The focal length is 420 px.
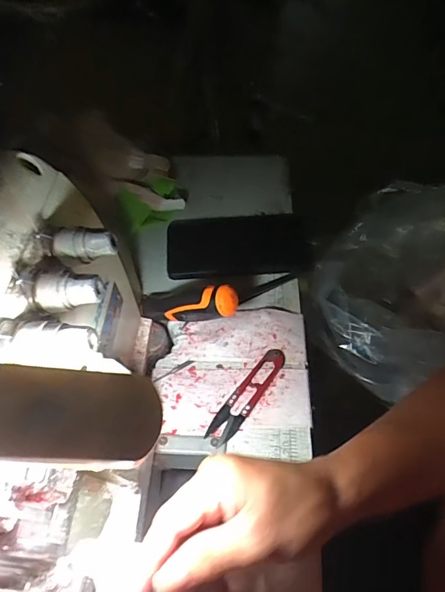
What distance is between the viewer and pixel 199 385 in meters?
0.388

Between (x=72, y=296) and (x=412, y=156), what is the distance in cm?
56.1

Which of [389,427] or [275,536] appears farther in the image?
[389,427]

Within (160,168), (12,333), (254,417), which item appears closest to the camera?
(12,333)

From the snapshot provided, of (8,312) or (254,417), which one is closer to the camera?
(8,312)

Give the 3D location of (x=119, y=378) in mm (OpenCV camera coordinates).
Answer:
(-39, 31, 160)

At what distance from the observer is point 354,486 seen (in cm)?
24.0

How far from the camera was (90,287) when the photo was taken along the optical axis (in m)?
0.220

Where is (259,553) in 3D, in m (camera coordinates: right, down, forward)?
(0.018, 0.125, 0.204)

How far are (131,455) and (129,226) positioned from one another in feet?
1.237

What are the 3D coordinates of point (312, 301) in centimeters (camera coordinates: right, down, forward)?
(10.8, 0.7, 50.5)

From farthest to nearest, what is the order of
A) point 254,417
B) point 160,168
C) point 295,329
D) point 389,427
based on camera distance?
point 160,168 → point 295,329 → point 254,417 → point 389,427

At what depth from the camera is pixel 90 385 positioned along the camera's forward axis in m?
0.154

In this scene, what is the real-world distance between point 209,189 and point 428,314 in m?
0.342

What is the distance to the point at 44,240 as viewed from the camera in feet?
0.777

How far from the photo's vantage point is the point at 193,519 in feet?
0.697

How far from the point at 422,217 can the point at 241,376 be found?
1.131 feet

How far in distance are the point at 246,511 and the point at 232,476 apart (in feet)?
0.060

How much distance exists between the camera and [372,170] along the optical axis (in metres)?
0.610

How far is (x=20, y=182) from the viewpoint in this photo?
9.28 inches

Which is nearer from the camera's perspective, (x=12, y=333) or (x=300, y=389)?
(x=12, y=333)

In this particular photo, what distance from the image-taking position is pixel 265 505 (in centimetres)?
21.5

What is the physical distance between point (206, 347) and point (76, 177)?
226 millimetres
